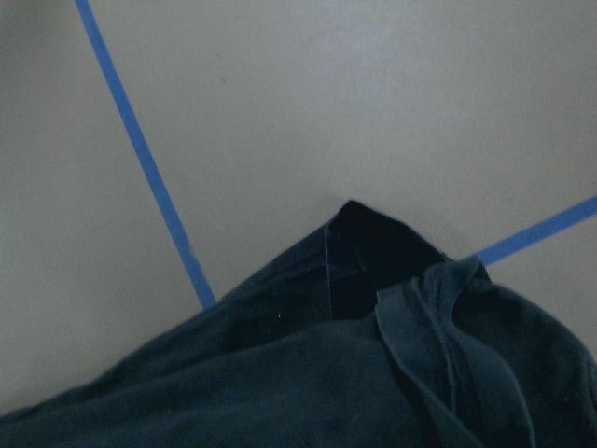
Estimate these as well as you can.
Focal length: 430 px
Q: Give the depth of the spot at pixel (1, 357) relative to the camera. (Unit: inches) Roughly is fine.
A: 12 inches
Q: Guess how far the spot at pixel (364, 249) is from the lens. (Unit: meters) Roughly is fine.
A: 0.27 meters
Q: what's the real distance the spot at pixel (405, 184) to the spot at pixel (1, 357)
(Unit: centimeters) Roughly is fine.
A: 30 centimeters
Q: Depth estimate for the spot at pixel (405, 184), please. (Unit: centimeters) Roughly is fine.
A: 28 centimeters
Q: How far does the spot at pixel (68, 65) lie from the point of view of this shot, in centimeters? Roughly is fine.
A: 34 centimeters
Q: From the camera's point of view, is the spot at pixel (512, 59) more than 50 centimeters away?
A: no
